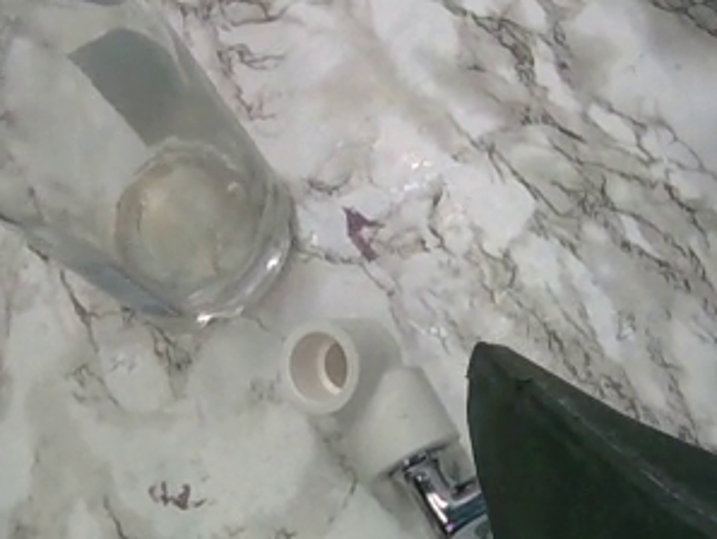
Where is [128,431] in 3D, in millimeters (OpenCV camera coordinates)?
(-99, 70, 397)

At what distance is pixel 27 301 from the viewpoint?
435mm

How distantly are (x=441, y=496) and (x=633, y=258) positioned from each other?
11.9cm

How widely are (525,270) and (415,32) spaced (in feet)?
0.420

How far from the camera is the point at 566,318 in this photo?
0.371 meters

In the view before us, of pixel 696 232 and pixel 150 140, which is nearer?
pixel 150 140

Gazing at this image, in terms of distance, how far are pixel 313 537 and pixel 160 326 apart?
0.381 feet

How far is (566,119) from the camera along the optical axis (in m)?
0.402

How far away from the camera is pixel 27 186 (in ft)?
0.855

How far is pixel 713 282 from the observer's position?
0.363 metres

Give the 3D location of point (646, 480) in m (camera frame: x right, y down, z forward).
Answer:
(0.027, 0.020, 0.093)

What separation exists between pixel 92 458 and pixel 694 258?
25.4 cm

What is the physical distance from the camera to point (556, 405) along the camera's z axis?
116 millimetres

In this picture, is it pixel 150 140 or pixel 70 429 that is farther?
pixel 70 429

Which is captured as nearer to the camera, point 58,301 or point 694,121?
point 694,121

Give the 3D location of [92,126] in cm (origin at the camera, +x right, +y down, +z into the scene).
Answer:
(-7.7, -4.2, 26.7)

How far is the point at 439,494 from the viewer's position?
0.334 metres

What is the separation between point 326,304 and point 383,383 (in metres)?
0.069

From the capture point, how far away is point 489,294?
1.253 feet

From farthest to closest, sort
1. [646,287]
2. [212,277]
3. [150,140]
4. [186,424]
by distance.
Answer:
[186,424]
[646,287]
[212,277]
[150,140]

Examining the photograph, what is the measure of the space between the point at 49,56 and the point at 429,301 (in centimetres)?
19.0

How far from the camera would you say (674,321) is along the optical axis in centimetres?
36.1

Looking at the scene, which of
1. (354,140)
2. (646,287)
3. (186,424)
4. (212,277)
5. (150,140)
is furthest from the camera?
(354,140)
